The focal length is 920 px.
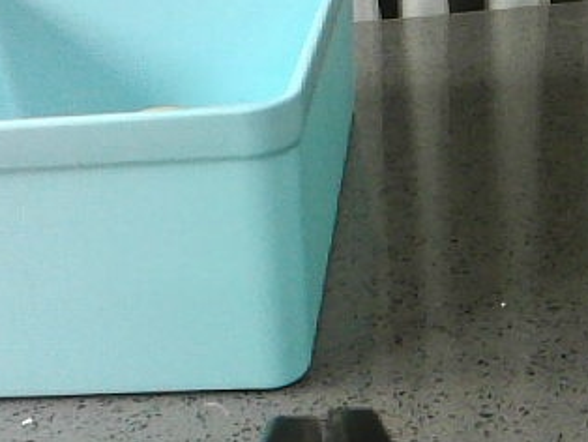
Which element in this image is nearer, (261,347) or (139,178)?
(139,178)

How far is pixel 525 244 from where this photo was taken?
0.38 meters

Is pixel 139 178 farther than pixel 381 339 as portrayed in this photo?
No

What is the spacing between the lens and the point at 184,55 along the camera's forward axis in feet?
1.90

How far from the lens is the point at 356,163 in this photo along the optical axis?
49.0cm

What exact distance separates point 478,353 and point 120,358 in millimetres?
122

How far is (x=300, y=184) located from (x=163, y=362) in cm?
7.7

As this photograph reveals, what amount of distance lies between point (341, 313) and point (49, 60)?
0.33 metres

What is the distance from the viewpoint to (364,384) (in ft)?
1.01

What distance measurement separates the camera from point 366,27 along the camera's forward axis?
0.74 metres

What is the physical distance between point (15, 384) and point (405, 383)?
0.431ft

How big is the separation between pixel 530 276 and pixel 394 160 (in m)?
0.15

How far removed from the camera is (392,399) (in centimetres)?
29.9

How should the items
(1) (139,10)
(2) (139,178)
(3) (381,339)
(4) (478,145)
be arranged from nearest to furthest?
(2) (139,178)
(3) (381,339)
(4) (478,145)
(1) (139,10)

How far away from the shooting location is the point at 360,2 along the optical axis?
771mm

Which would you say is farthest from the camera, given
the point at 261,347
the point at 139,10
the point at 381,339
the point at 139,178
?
the point at 139,10

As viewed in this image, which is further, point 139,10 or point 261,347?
point 139,10

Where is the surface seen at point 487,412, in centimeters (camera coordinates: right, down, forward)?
(6.2, 6.1, 28.8)

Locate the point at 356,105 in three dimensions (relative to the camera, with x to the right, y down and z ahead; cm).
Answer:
(3.9, -7.2, 57.2)

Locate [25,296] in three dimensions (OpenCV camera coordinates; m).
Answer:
(-0.085, 0.024, 0.295)

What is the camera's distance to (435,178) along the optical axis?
1.506ft

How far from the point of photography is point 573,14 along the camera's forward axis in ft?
2.30

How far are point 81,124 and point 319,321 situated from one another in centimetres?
12.8
